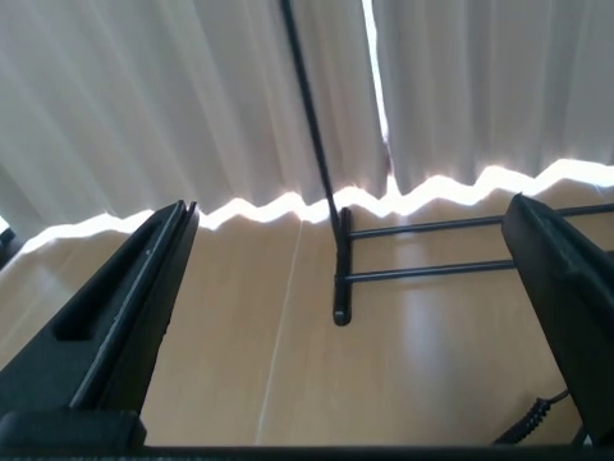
Give me the direct distance from point 227,345 to point 435,129. Answer in inches. A rough figure will do.
Answer: 31
Is point 243,151 located more distant from the camera compared to point 266,39? True or false?
Answer: True.
Estimate the distance from the camera to point 283,311. Answer in inches. A rough figure will do.
Answer: 42
From where the camera is, is point 389,351 the more distant one compared to point 610,176? True or false?
Answer: False.
distance from point 243,151 to point 283,311 (inches)? A rough figure will do.
Answer: 20
Need depth of point 227,345 from the camera. Answer in inches. A rough figure will do.
Answer: 41
Straight-line distance, point 610,176 to point 389,351 (inches)? A rough figure will do.
Answer: 31
